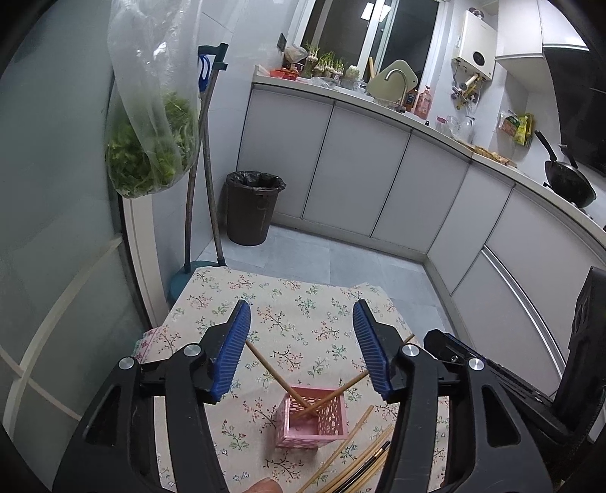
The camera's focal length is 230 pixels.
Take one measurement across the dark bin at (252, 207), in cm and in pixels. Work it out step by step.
Physical span: about 37.6 cm
Opposite edges: (233, 242), (260, 171)
Span in pixels = sqrt((260 - 233)^2 + (242 - 171)^2) = 76 px
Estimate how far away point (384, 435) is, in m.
0.29
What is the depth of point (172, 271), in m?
0.71
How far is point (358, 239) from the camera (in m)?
1.34
